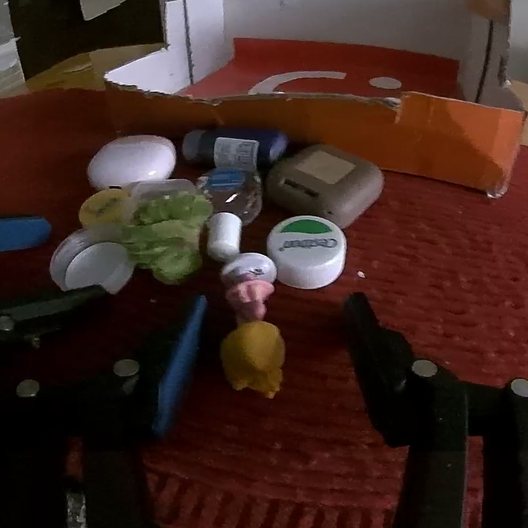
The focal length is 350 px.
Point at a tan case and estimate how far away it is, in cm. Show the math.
Location: (323, 184)
Edges: (274, 166), (374, 202)
Span in the image = sqrt((374 - 274)^2 + (202 - 166)^2) = 106 px
Physical span ≈ 5.2 cm
Distance from the camera = focal length * physical span / span in the image = 350 * 5.2 / 106 = 17.2 cm
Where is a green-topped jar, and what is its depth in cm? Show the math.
Location: (306, 251)
Edges: (266, 247), (345, 257)
Span in the image = sqrt((345 - 266)^2 + (257 - 247)^2) = 80 px
Physical span ≈ 3.1 cm
Distance from the camera = focal length * physical span / span in the image = 350 * 3.1 / 80 = 13.6 cm
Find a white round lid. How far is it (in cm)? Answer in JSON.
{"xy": [91, 265], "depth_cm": 13.6}
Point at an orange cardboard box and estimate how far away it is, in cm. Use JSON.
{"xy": [331, 131], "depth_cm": 17.8}
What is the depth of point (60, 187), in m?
0.20
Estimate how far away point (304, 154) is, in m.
0.18
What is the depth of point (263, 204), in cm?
17.4
